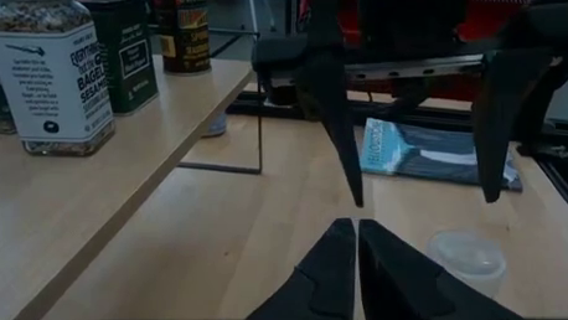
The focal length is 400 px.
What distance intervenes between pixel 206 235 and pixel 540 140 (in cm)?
55.1

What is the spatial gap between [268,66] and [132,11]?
0.142 metres

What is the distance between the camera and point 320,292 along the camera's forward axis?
0.216 ft

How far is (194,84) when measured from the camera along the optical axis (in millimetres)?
395

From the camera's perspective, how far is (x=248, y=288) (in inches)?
14.02

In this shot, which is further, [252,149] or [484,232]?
[252,149]

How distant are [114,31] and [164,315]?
0.220 m

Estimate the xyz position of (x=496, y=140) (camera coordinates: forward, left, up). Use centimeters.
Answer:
(20.0, -11.1, 1.0)

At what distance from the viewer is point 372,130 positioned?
2.075 feet

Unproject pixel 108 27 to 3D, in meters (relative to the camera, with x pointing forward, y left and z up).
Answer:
(0.289, 0.120, 0.091)

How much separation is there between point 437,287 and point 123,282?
0.353 meters

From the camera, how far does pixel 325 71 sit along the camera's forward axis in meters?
0.221

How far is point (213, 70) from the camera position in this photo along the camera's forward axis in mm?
439

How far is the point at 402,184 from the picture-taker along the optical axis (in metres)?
0.517

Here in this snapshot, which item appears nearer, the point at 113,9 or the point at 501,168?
the point at 501,168

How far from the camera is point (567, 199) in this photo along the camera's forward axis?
48.5 cm

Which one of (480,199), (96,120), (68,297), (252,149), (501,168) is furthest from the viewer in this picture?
(252,149)

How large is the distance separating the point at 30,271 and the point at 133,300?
0.188 m

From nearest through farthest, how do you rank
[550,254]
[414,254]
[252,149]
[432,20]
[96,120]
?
[414,254], [432,20], [96,120], [550,254], [252,149]

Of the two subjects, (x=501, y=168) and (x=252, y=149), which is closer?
(x=501, y=168)

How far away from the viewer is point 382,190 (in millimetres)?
501

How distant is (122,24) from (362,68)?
18.1cm

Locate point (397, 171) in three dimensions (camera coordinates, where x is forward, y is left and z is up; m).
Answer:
(0.533, -0.154, -0.016)
